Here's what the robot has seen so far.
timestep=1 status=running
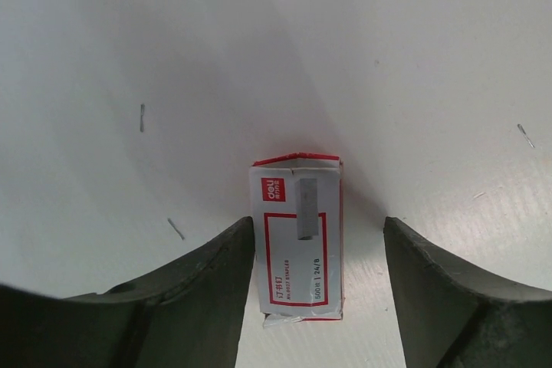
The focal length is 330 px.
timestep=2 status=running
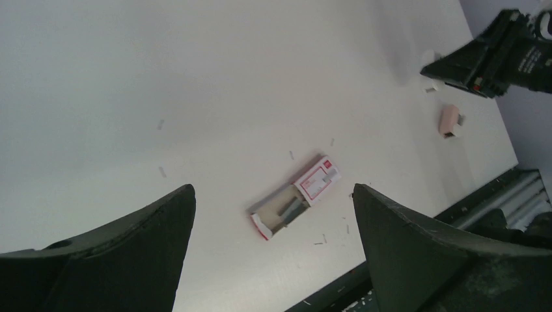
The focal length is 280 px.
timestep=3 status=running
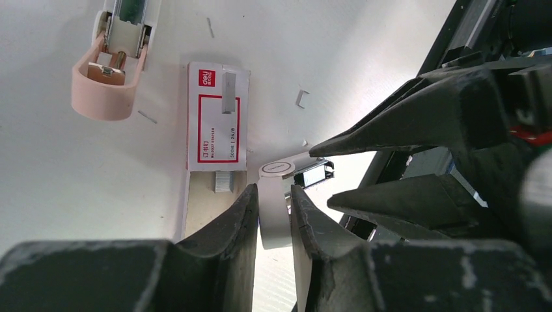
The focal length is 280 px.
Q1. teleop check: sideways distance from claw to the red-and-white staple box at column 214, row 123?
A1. Left: 1.5 inches.

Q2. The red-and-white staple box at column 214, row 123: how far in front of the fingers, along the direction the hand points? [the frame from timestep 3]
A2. 1.9 inches.

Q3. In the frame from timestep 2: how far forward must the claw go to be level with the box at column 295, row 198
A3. 4.3 inches.

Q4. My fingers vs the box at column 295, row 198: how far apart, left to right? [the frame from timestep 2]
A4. Right: 1.0 inches.

